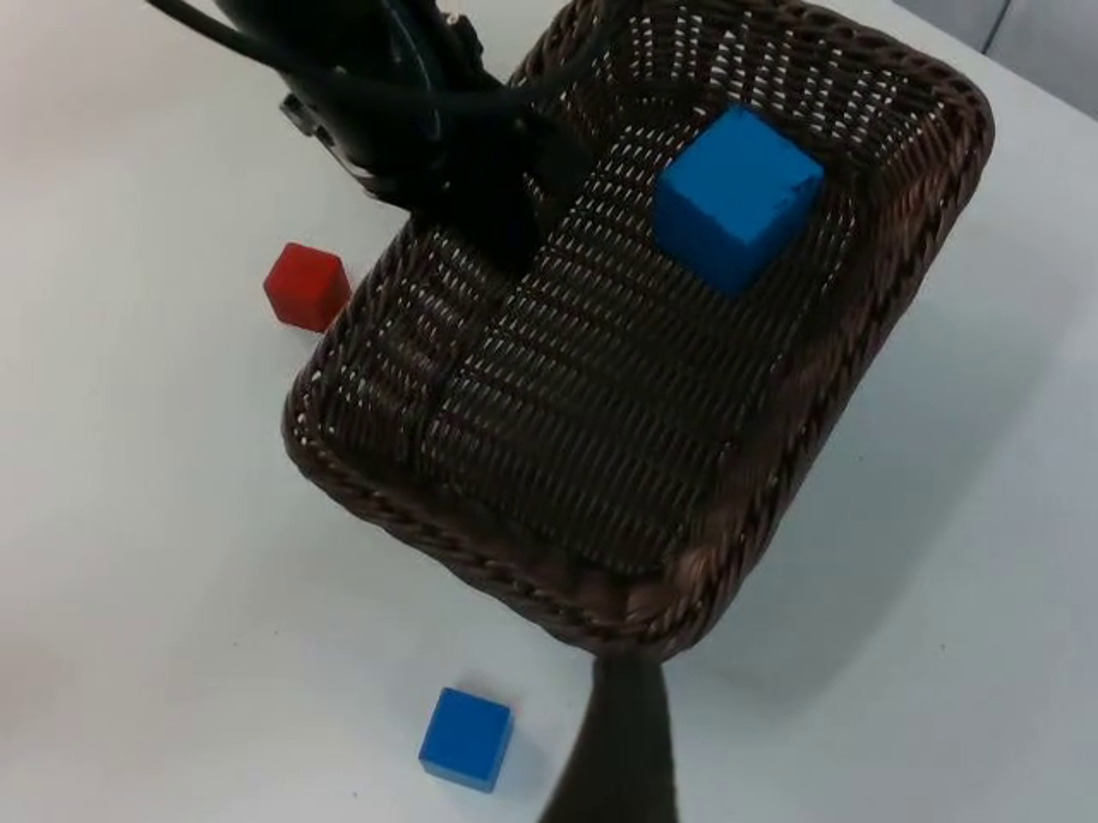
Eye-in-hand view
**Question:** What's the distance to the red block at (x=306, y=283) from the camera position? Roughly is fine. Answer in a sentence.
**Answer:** By my estimate, the red block at (x=306, y=283) is 0.50 m from the camera.

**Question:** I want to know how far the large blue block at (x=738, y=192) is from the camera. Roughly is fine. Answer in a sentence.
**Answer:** Looking through the camera, the large blue block at (x=738, y=192) is about 0.46 m away.

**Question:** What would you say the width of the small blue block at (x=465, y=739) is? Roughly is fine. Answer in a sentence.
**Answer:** To grasp the small blue block at (x=465, y=739), the gripper must open about 0.03 m.

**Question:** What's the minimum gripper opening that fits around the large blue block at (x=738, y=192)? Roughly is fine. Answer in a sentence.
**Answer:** The large blue block at (x=738, y=192) measures 0.07 m across.

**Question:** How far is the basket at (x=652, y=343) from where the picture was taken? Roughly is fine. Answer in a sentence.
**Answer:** The basket at (x=652, y=343) appears at a camera distance of 0.49 m.

